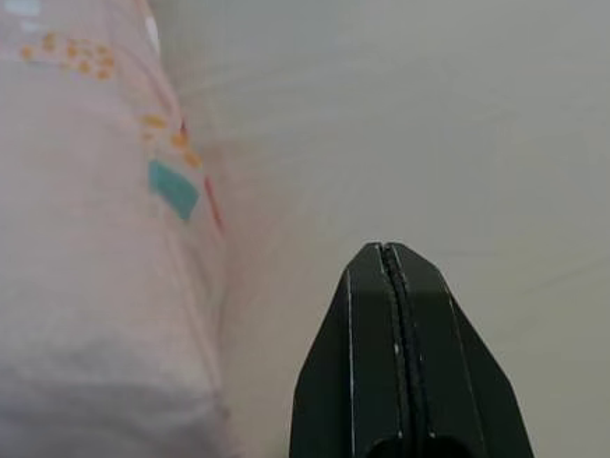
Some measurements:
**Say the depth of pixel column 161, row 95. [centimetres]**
~36.6 cm

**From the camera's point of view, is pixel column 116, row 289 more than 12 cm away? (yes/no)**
Yes

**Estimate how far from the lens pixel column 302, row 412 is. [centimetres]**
~7.3 cm

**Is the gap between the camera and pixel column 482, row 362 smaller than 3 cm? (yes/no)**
No

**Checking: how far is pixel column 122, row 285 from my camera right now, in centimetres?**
~19.1 cm

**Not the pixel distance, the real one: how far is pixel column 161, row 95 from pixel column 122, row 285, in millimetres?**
~206 mm

